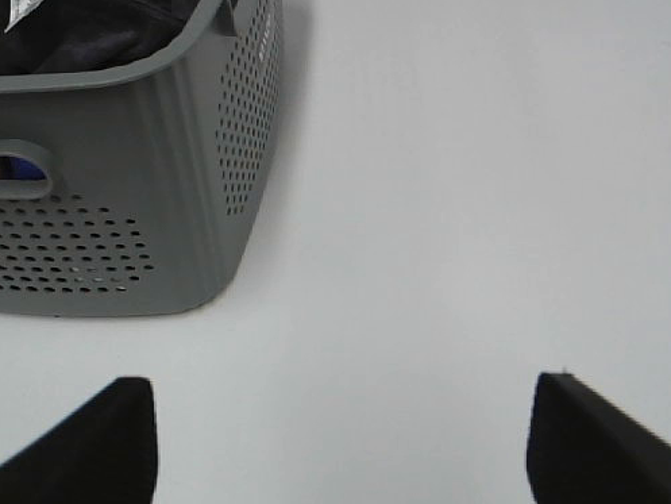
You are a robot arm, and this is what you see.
The z-distance from the camera to the spot at pixel (x=389, y=216) is 18.8 inches.
The distance separating the grey perforated plastic basket at (x=116, y=211) and the spot at pixel (x=323, y=404) is roughly 6.2 inches.
From the viewpoint of this photo, the spot at pixel (x=323, y=404) is 15.2 inches away.
Depth-wise, of the spot at pixel (x=96, y=31) and the grey perforated plastic basket at (x=116, y=211), the nearer is the grey perforated plastic basket at (x=116, y=211).
The distance from the camera to the spot at pixel (x=405, y=202) comes out to 19.1 inches.
The estimated distance from the spot at pixel (x=405, y=202) to the spot at pixel (x=103, y=329) is 8.8 inches.
The spot at pixel (x=103, y=329) has a depth from the camera of 16.6 inches.
